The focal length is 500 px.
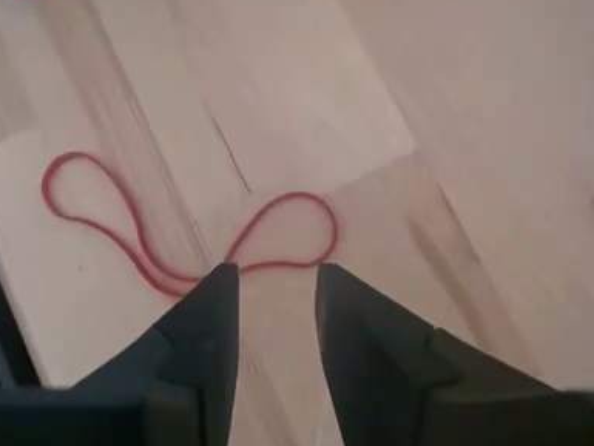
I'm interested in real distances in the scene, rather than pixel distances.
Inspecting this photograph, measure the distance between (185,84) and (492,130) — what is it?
0.123m

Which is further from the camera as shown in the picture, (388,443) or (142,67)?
(142,67)

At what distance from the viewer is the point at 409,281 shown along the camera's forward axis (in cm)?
19.9

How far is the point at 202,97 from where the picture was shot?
0.675ft

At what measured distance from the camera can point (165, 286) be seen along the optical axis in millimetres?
205

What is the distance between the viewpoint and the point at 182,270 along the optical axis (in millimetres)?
205

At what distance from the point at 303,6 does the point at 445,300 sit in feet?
0.422

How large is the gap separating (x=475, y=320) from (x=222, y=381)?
145 millimetres

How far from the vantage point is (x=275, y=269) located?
0.663 feet

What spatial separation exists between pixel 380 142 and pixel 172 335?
148mm

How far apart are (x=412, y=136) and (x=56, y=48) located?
15.8cm

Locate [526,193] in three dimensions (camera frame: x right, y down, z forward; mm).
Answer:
(84, -11, 197)

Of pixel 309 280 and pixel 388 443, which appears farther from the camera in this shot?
pixel 309 280

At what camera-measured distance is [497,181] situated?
0.198 metres

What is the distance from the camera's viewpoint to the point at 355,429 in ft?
0.304

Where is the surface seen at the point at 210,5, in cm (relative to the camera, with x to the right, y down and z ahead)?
(-3.7, -9.2, 20.6)

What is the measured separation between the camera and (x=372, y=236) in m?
0.200

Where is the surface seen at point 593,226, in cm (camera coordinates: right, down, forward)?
(10.6, 0.1, 19.5)

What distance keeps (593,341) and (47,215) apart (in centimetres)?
22.0

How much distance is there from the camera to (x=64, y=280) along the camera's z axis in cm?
20.8

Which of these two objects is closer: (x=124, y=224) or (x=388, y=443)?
(x=388, y=443)
